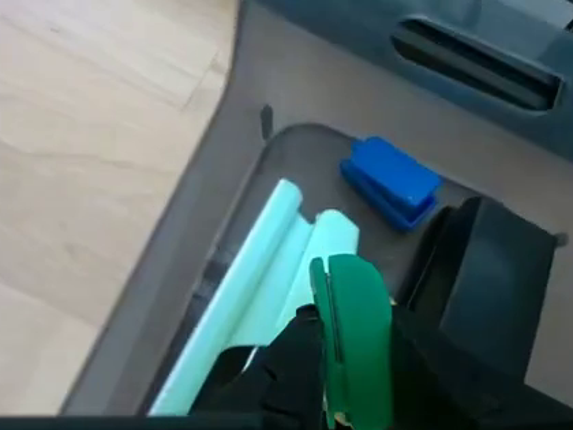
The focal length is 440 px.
- If the green stapler at (351, 340) is ranked as more distant from the camera than the blue block at (390, 180), is that ranking correct or wrong?
- Wrong
- Should the photographer's focus distance for the green stapler at (351, 340) be set nearer or farther compared with that for the blue block at (390, 180)?
- Nearer
- In a list sorted by increasing x-coordinate, would an object exactly at the image centre come after or before the blue block at (390, 180)?
- Before
